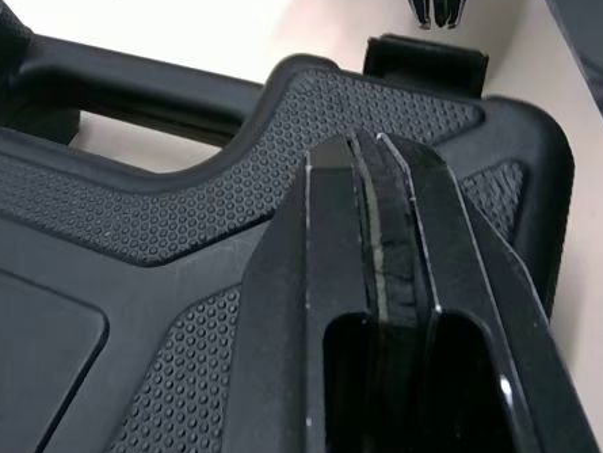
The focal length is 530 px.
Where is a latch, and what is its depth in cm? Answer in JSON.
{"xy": [427, 64], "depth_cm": 13.6}
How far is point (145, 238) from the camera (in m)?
0.10
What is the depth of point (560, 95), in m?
0.20
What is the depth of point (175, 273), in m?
0.10
